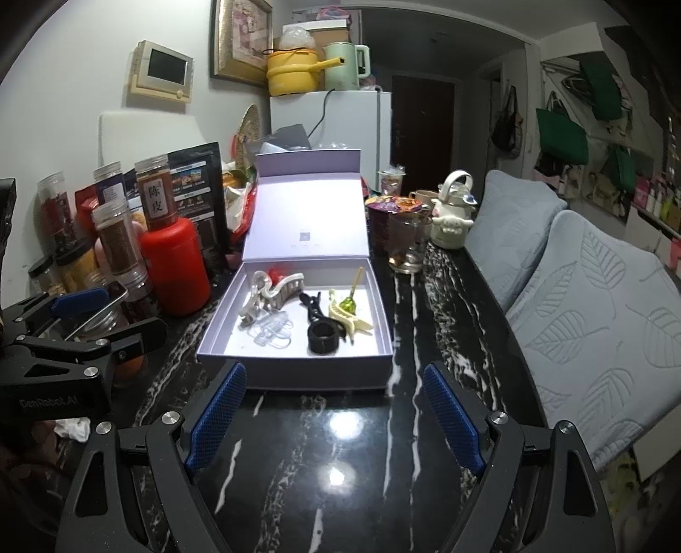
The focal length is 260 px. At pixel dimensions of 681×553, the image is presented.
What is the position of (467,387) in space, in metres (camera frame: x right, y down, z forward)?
(0.168, 0.122, 0.284)

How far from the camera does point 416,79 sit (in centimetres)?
264.9

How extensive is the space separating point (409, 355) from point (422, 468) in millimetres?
159

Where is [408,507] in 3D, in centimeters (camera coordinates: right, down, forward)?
(6.8, 20.1, 17.3)

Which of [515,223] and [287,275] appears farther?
[515,223]

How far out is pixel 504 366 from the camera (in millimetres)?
305

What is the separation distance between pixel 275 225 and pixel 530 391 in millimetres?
502

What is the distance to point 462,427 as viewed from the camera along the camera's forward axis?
7.9 cm

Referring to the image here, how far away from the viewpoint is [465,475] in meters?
0.191

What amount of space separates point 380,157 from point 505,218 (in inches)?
22.18

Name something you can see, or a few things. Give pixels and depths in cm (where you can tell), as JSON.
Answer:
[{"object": "green-headed pin", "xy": [348, 303], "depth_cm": 39.0}, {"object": "white teapot", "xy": [453, 217], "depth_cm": 54.0}, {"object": "red bottle", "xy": [177, 266], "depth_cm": 36.2}, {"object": "pale lilac box", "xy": [294, 370], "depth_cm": 27.4}, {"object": "black long clip", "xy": [315, 309], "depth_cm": 39.7}, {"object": "black round cuff", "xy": [324, 338]}]

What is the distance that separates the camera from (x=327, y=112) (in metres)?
0.890

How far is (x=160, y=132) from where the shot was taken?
18.01 inches

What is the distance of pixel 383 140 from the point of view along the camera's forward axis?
0.942 m

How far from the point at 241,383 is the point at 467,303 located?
0.425 m

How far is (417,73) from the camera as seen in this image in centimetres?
258.8

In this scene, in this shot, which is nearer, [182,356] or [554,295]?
[182,356]
